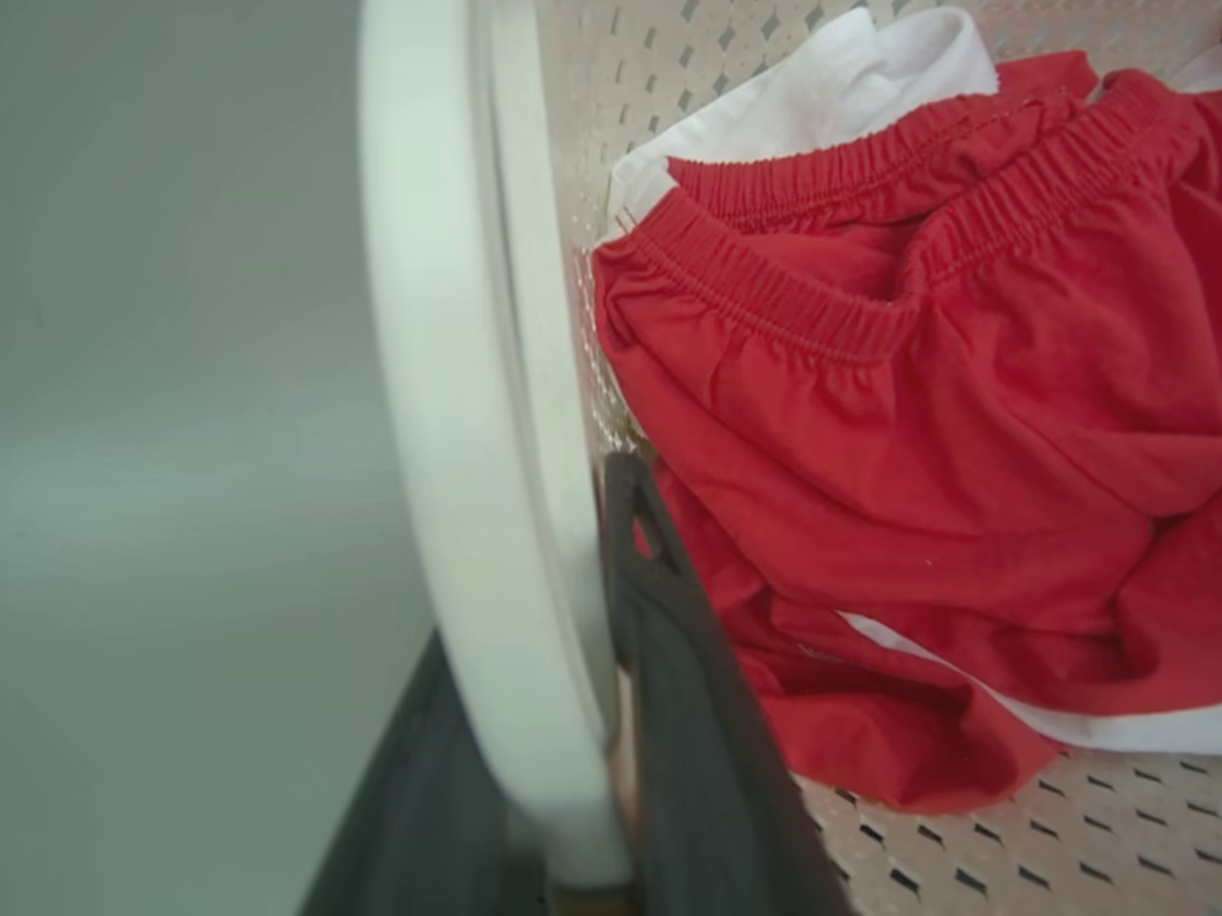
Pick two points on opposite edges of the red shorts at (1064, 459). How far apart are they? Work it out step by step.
Physical size: about 18.6 cm
Opposite edges: (1011, 61), (1103, 750)
Apparent size = sqrt((1103 - 1011)^2 + (750 - 61)^2) = 695 px
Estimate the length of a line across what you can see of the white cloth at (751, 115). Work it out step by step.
Physical size: about 10.4 cm
Opposite edges: (614, 169), (977, 29)
Apparent size = sqrt((977 - 614)^2 + (169 - 29)^2) = 389 px
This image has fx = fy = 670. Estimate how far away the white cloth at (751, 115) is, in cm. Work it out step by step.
Distance from the camera = focal length * physical size / apparent size = 670 * 10.4 / 389 = 17.9 cm
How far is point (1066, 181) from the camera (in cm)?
15.5
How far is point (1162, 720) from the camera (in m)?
0.155
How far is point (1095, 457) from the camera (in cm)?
15.4
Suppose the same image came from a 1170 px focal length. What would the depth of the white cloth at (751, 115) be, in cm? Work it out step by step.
Distance from the camera = focal length * physical size / apparent size = 1170 * 10.4 / 389 = 31.3 cm
